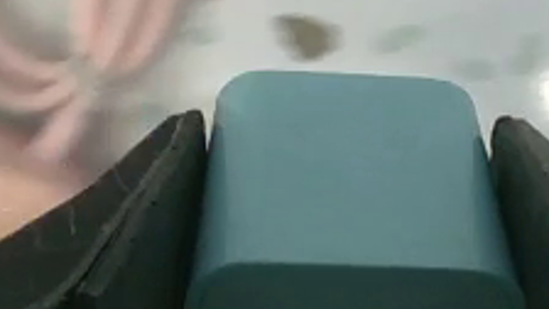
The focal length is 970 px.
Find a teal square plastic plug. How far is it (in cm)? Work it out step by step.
Position in the image: (351, 288)
Opposite edges: (199, 238), (505, 252)
Size in the image = √((505 - 199)² + (252 - 238)²) = 306 px
Real size ≈ 3.7 cm
Depth = focal length · real size / size in the image = 970 · 3.7 / 306 = 11.7 cm
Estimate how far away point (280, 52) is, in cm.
30.6
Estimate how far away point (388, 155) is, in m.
0.13
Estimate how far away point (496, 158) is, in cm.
14.2
